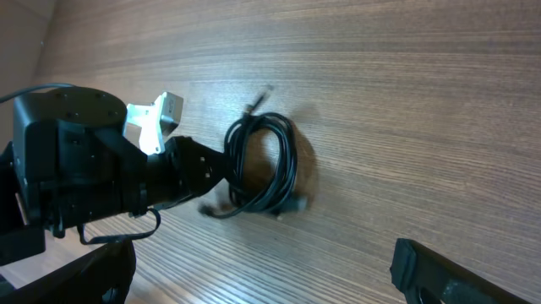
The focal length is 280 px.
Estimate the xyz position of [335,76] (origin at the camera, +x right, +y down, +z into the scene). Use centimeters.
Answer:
(8.7, -9.7, 35.2)

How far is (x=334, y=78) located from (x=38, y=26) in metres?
0.879

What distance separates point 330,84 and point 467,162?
17.5 centimetres

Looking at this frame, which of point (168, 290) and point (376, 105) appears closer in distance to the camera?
point (376, 105)

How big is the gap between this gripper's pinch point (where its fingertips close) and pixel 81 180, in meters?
0.195

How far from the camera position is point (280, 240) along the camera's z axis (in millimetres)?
348

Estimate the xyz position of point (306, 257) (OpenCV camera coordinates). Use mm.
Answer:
(47, 127, 329)

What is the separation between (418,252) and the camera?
8.2 cm

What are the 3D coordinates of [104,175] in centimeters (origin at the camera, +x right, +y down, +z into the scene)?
(-13.8, 2.0, 23.1)

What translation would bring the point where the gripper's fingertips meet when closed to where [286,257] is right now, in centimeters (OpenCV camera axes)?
(2.3, 9.8, 24.6)

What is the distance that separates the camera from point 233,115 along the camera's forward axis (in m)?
0.417

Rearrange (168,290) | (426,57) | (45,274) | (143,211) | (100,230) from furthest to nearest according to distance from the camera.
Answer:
1. (45,274)
2. (100,230)
3. (168,290)
4. (426,57)
5. (143,211)

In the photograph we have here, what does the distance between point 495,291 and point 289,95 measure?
0.337 metres

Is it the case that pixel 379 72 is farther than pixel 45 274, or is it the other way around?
pixel 45 274

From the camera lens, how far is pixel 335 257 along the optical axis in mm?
313

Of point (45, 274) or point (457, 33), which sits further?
point (45, 274)

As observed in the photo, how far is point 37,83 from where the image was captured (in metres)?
0.755

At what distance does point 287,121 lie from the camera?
0.370 meters

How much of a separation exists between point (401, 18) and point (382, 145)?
15.7cm

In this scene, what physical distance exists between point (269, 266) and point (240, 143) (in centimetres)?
16.9

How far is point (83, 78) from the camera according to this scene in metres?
0.644

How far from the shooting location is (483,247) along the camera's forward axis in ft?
0.833

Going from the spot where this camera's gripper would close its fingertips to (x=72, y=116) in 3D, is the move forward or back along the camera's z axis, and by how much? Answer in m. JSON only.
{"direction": "forward", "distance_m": 0.099}

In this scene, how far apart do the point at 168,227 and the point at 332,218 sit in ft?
0.873

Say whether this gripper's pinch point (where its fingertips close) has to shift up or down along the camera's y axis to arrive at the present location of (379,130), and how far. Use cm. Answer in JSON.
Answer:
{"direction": "up", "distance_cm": 5.9}

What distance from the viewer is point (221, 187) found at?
0.405 m

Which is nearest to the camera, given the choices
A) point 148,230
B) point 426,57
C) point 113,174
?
point 113,174
